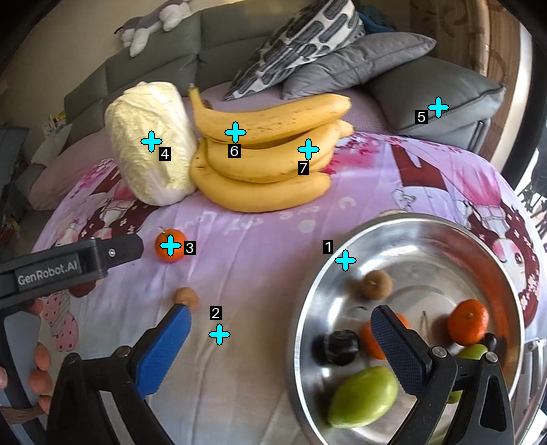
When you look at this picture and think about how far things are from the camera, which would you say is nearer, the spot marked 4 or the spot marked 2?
The spot marked 2.
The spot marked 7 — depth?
227 millimeters.
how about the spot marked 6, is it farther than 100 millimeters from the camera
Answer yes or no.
Yes.
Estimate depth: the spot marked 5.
288 millimeters.
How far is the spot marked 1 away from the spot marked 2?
125 millimeters.
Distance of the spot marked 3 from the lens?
208 millimeters.
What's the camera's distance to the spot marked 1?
172 millimeters.
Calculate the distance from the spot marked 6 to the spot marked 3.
137 millimeters.
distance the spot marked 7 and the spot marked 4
169 millimeters.
